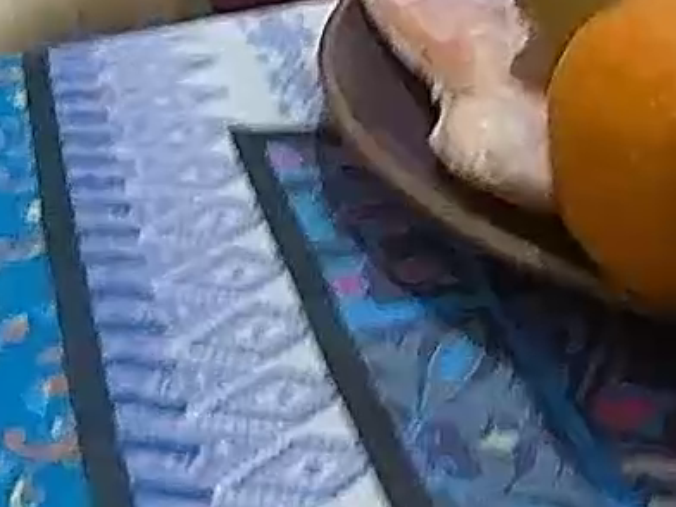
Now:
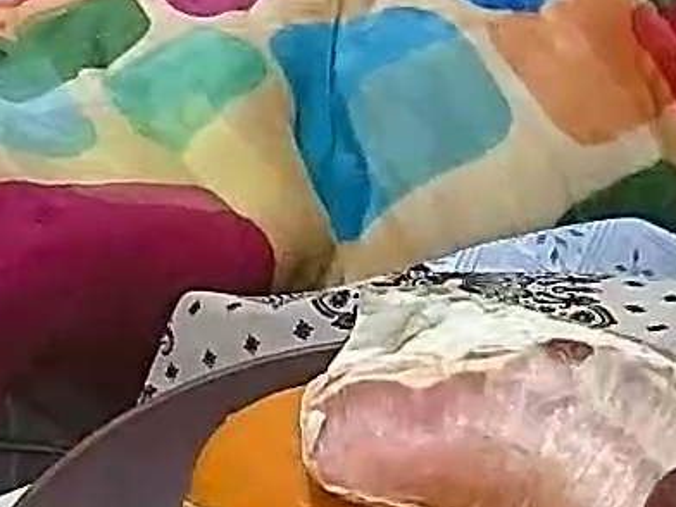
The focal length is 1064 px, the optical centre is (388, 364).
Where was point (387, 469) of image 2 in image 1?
out of view
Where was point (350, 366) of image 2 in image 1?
out of view
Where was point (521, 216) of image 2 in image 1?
out of view
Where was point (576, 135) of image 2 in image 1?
out of view
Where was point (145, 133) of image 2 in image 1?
out of view
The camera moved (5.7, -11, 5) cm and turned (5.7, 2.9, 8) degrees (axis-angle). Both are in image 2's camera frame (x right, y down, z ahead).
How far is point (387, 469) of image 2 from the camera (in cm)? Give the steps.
Match in image 1: out of view, so can't triangulate
Depth by eye ≈ 18.5 cm
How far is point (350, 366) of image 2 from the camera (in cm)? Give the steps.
Match in image 1: out of view, so can't triangulate
Depth by eye ≈ 19.8 cm
